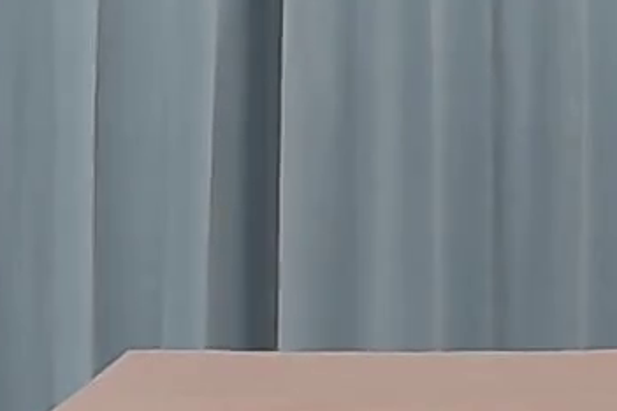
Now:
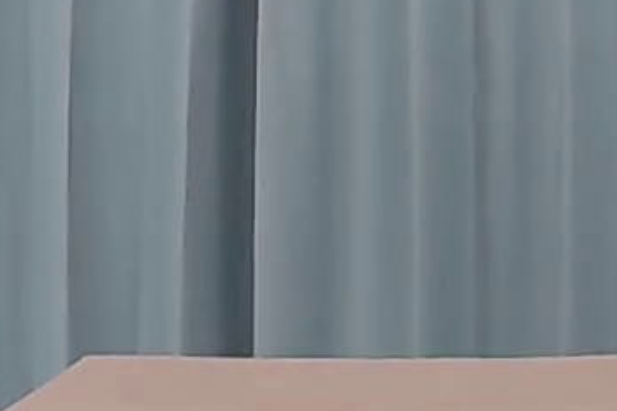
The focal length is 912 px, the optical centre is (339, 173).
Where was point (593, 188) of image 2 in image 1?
[610, 188]
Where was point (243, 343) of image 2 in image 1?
[272, 340]
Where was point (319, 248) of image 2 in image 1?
[342, 245]
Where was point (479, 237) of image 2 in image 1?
[498, 235]
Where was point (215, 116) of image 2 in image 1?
[240, 116]
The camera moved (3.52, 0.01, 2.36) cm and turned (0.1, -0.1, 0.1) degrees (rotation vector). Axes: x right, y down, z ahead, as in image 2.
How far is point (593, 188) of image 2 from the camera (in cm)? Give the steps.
Match in image 1: (610, 188)
Lens distortion: too large to triangulate
Depth by eye: about 123.7 cm
